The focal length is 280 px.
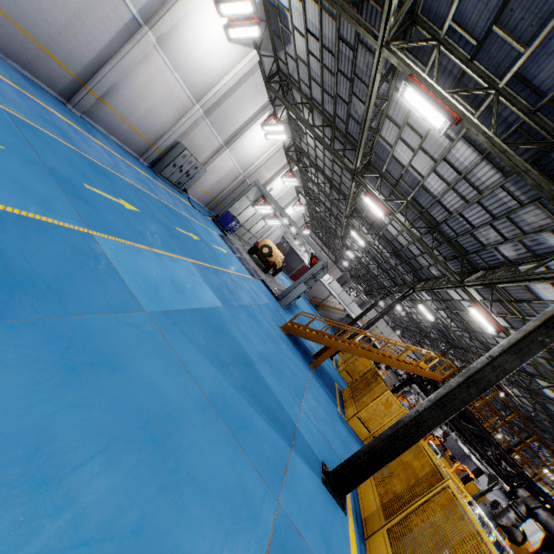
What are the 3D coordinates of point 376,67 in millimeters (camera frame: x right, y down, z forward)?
(2813, -5881, 7793)

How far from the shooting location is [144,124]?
42.9ft

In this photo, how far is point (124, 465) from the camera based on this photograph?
2.92 meters

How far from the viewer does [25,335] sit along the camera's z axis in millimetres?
3020

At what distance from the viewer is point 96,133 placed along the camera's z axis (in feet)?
36.5

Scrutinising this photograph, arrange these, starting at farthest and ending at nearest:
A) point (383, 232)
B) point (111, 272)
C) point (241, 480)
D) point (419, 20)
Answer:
point (383, 232)
point (419, 20)
point (111, 272)
point (241, 480)

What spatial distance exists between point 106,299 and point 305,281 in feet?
56.8

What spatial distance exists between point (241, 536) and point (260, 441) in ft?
6.02

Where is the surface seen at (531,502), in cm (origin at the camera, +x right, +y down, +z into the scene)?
(859, 760, 934)

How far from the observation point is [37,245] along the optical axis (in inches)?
162

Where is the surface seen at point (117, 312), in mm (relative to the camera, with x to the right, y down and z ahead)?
(-2619, 575, 4543)

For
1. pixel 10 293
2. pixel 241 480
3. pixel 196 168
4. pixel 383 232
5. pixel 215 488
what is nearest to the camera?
pixel 10 293

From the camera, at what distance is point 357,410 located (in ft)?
39.9

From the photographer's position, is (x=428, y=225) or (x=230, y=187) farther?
(x=230, y=187)

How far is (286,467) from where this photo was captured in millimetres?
5445

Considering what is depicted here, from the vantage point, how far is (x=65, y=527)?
7.23 ft

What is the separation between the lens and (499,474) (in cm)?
1055

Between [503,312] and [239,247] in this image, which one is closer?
[503,312]

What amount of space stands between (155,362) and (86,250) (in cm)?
246

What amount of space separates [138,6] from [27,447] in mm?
13148

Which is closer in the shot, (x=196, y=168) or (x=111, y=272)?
(x=111, y=272)

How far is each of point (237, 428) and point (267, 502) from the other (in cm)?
118

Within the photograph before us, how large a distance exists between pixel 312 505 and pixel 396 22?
10948mm
